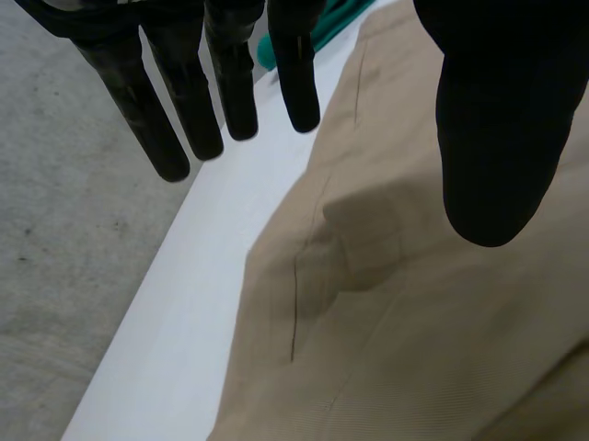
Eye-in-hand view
From this vantage point, how far off is the spot at x=155, y=326, in millimetres?
=> 402
How far apart are the spot at x=12, y=218 and the spot at x=34, y=28 in real space, point to point, in millimetres?
=> 339
From the camera's viewpoint, is the spot at x=372, y=85 closer in than the spot at x=34, y=28?
=> yes
Distance of the spot at x=12, y=218 from the lens, in millimetres?
=> 481
Looking at this photo, what's the depth of the spot at x=114, y=312, in millimetres?
=> 528
Work out whether the spot at x=230, y=355 or the spot at x=105, y=308 is the more distant one.
=> spot at x=105, y=308
How far is the spot at x=105, y=308 to the spot at x=230, y=355, in millimetres?
=> 359
